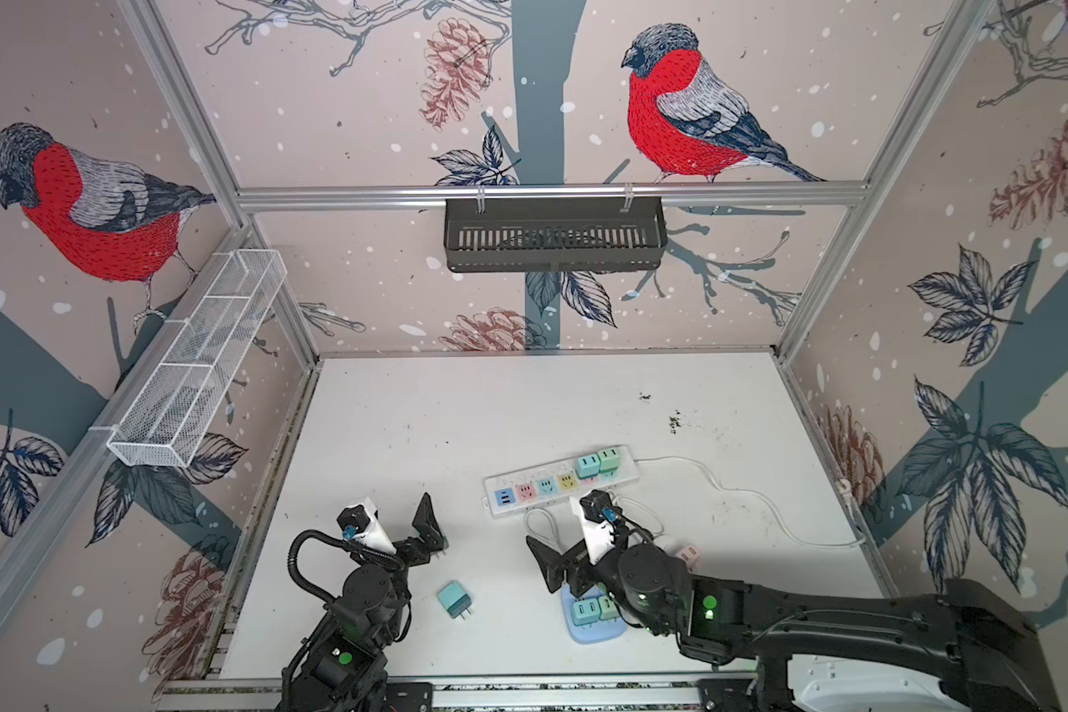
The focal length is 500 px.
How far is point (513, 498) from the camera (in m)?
0.95
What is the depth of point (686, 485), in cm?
99.6
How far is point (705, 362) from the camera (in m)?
1.23
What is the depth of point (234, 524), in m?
0.97
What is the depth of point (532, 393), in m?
1.15
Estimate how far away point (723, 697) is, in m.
0.75
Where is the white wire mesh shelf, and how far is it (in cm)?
(195, 361), 79.5 cm
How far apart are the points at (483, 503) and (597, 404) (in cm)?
36.2
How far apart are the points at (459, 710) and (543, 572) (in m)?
0.29
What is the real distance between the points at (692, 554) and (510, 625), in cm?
32.5
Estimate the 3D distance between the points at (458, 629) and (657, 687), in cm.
33.0
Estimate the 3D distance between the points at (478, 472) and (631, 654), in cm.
42.0
